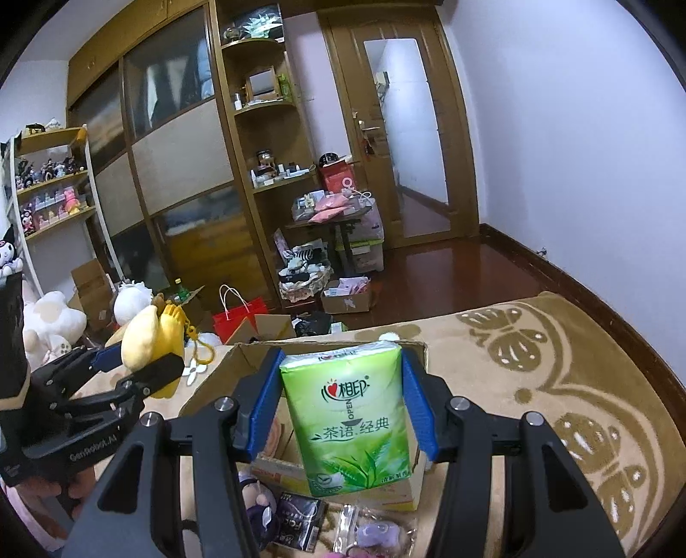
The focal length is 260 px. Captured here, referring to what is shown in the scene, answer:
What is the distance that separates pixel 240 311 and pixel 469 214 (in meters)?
1.799

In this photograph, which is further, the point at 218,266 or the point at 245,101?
the point at 218,266

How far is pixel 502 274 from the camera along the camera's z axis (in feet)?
4.635

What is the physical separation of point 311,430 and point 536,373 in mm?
337

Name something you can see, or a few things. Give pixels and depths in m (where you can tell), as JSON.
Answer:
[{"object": "box", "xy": [326, 344]}, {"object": "green tissue pack", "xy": [347, 416], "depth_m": 0.098}]

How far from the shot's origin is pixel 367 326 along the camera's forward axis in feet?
4.062

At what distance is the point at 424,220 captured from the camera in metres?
1.981

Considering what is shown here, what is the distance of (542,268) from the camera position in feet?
4.000

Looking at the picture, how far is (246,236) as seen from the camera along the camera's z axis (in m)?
1.401

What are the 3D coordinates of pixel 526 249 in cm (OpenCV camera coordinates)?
(116.1, -22.2, 136.2)

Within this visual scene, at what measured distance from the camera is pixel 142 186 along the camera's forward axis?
116.6 centimetres

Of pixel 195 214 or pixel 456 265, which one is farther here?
pixel 456 265

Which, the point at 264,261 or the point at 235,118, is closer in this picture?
the point at 235,118

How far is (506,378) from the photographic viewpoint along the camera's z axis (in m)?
0.288

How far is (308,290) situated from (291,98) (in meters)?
1.085

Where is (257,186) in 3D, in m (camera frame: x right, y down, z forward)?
(-0.432, -0.501, 1.236)

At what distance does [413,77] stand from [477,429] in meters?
2.153

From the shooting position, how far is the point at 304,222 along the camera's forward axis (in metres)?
1.236
